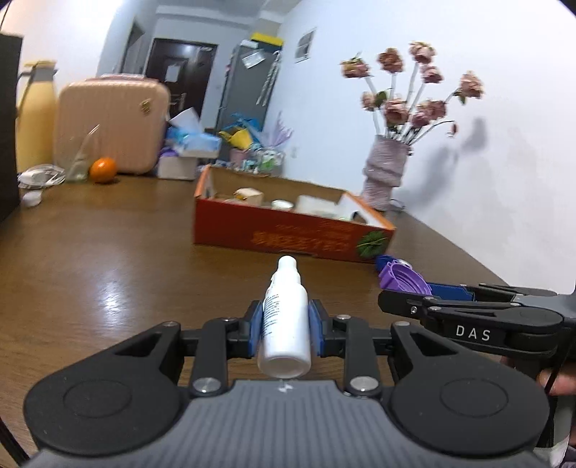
range the white bottle @ 286,317 to the point at 398,119: 0.656 meters
the white bottle @ 286,317 range from camera: 0.129 meters
proximity winner the point at 481,329 vs the point at 382,96: the point at 481,329
camera range to the point at 297,106: 2.142 meters
the point at 128,189 range from camera: 0.506 meters
distance from camera to the point at 302,18: 2.159 meters
